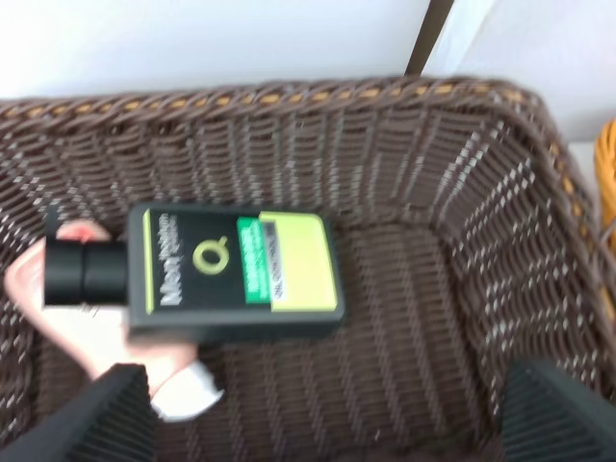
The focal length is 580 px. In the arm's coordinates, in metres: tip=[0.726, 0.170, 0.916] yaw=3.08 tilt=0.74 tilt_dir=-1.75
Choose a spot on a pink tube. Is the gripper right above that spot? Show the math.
Pink tube: pixel (72, 318)
Spot straight below the gripper: (281, 410)
Offset right in the picture: about -0.100 m
Offset up in the picture: about 0.042 m
Picture right, in the arm's axes = (cos(yaw), sin(yaw)) = (cos(3.08), sin(3.08)) = (-0.998, 0.062)
Picture up, in the arm's axes = (-sin(yaw), cos(yaw)) = (-0.062, -0.998)
Move = offset right * picture right + offset up * picture up = -0.100 * (-0.998, 0.062) + 0.042 * (-0.062, -0.998) = (0.097, -0.048) m
Target = tip + move = (0.726, 0.170) + (0.097, -0.048) = (0.823, 0.122) m
Distance to move = sqrt(0.097^2 + (-0.048)^2) = 0.108 m
Lined up (within 0.02 m)? 0.108 >= 0.02, so no
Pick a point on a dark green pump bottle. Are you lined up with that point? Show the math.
Dark green pump bottle: pixel (232, 274)
Spot straight below the gripper: (281, 410)
Offset right in the picture: about -0.026 m
Offset up in the picture: about 0.059 m
Picture right, in the arm's axes = (cos(yaw), sin(yaw)) = (cos(3.08), sin(3.08)) = (-0.998, 0.062)
Picture up, in the arm's axes = (-sin(yaw), cos(yaw)) = (-0.062, -0.998)
Move = offset right * picture right + offset up * picture up = -0.026 * (-0.998, 0.062) + 0.059 * (-0.062, -0.998) = (0.022, -0.060) m
Target = tip + move = (0.726, 0.170) + (0.022, -0.060) = (0.748, 0.110) m
Distance to move = sqrt(0.022^2 + (-0.060)^2) = 0.064 m
Lined up (within 0.02 m)? 0.064 >= 0.02, so no
